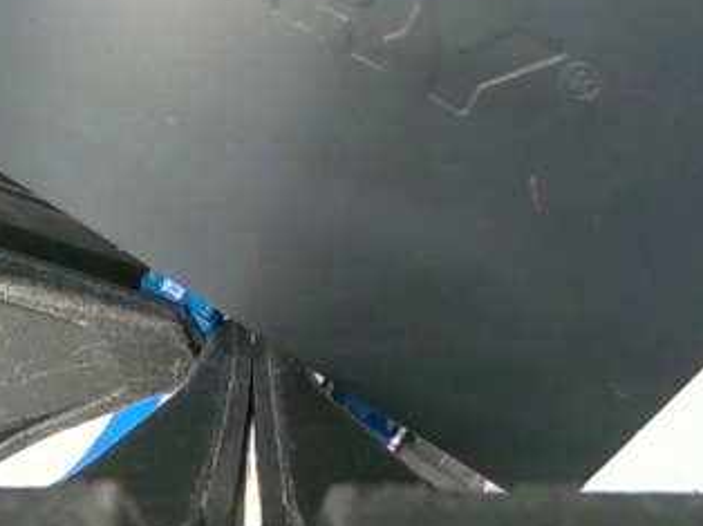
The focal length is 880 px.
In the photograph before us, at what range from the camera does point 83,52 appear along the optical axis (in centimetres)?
10.6

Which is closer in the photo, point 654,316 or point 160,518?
point 160,518

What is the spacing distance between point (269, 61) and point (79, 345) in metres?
0.058

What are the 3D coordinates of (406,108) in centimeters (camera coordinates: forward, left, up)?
(9.2, -0.6, 1.6)

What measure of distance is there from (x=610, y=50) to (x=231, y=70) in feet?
0.135

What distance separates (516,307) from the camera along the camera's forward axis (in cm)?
10.2

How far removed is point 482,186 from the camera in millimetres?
94

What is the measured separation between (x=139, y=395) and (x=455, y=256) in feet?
0.202

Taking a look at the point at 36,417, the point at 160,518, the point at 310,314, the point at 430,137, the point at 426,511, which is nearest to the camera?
the point at 426,511

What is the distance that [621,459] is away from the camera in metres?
0.137

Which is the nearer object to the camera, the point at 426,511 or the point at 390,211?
the point at 426,511

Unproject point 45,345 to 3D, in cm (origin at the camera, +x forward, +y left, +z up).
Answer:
(12.9, 4.6, -1.2)

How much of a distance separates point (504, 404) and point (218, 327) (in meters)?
0.049

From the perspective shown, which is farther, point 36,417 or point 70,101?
point 36,417

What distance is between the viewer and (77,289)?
0.417 ft

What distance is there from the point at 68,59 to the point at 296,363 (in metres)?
0.050

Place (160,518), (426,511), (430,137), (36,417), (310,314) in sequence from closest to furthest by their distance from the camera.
(426,511) → (160,518) → (430,137) → (310,314) → (36,417)

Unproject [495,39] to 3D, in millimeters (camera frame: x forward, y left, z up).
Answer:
(84, -14, 21)

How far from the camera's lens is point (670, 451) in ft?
0.435

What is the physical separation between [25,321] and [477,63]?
77 mm

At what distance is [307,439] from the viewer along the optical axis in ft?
0.304

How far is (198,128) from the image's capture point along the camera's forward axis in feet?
0.345

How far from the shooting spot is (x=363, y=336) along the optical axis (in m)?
0.114
